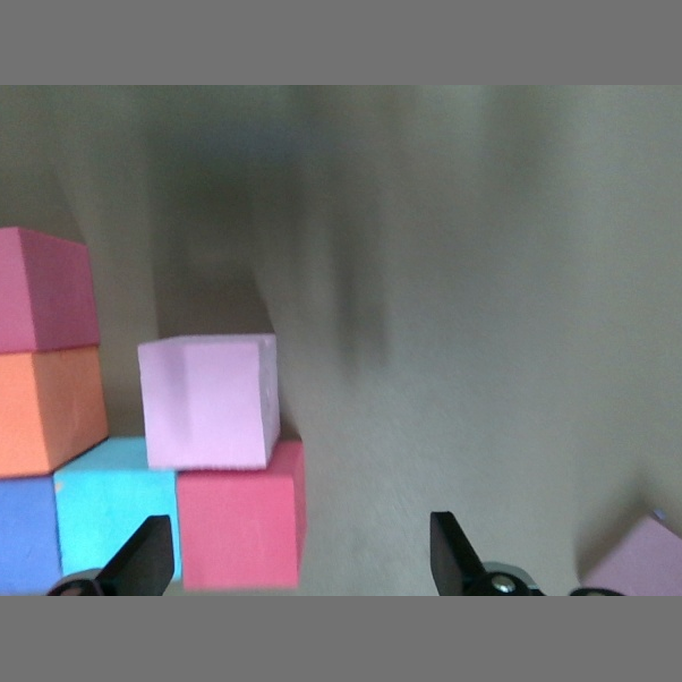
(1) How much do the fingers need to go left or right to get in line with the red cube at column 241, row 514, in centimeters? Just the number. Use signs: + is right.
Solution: -3.3
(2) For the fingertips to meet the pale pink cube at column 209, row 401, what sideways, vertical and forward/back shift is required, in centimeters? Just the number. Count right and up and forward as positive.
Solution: -4.8, 3.3, 5.4
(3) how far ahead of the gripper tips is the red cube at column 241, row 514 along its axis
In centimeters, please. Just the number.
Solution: 5.1
